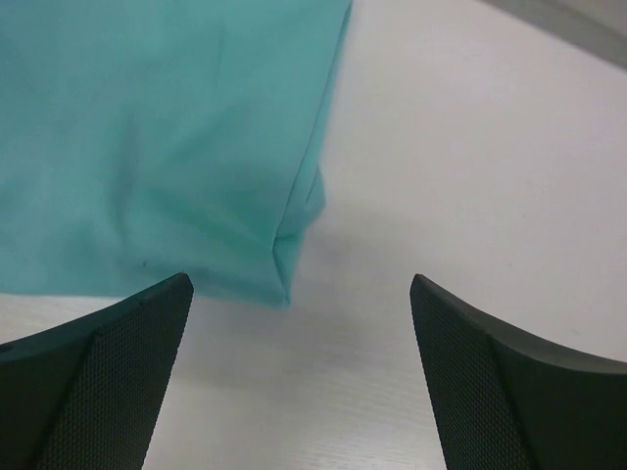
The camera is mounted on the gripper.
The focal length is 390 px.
Could you work out the distance between the point at (x=138, y=191) and the point at (x=260, y=111)? Give it in metres. Leave out the unit.
0.083

How far is the point at (x=313, y=193) from the point at (x=409, y=145)? Give it in metres. Leave out the unit.
0.073

Quick sanity check: the point at (x=313, y=193) more than 0.13 m out from the camera?
yep

Can you see whether the point at (x=409, y=145) or the point at (x=187, y=135) is farther from the camera?
point at (x=409, y=145)

